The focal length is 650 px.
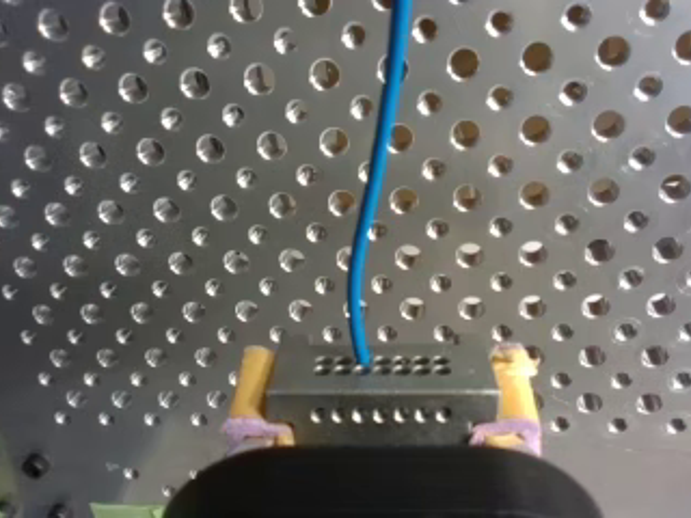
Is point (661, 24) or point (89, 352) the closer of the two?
point (661, 24)

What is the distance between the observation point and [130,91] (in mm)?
207

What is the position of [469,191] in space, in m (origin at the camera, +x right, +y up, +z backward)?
(0.040, 0.022, -0.206)

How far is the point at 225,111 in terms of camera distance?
8.00 inches

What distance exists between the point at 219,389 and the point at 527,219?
134 millimetres

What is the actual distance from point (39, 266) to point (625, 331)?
0.681 feet

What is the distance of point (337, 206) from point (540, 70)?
7.5 cm

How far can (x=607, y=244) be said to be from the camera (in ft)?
0.661

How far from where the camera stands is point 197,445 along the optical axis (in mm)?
270

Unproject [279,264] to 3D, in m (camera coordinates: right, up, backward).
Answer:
(-0.023, -0.002, -0.225)

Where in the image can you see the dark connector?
[370, 402]

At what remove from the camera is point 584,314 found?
8.40 inches

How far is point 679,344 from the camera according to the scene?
0.698 feet

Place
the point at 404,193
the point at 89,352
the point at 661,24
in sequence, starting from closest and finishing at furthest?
1. the point at 661,24
2. the point at 404,193
3. the point at 89,352

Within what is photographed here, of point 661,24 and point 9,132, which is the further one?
point 9,132

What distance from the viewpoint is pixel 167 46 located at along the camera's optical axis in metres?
0.197

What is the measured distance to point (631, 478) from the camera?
243 mm

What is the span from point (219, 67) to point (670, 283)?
0.155 metres
